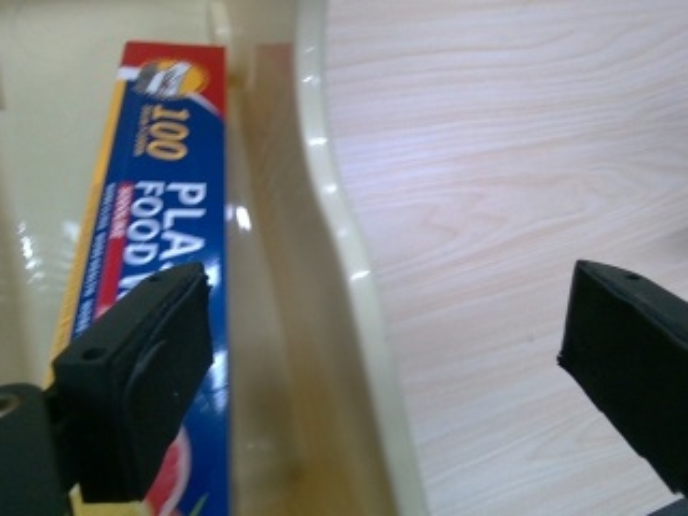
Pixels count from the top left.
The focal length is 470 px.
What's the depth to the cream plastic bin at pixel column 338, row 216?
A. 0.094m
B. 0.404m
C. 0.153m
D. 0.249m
C.

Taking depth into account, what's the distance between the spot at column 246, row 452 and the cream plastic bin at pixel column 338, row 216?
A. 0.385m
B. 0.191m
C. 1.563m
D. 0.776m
B.

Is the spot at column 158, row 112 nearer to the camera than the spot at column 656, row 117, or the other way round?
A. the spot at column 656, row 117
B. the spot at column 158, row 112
B.

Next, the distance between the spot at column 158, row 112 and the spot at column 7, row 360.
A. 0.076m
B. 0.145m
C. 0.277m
B.

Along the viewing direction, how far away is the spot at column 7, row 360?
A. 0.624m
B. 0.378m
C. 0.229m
C.

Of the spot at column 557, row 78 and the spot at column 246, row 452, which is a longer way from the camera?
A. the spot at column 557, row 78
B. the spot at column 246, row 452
A.

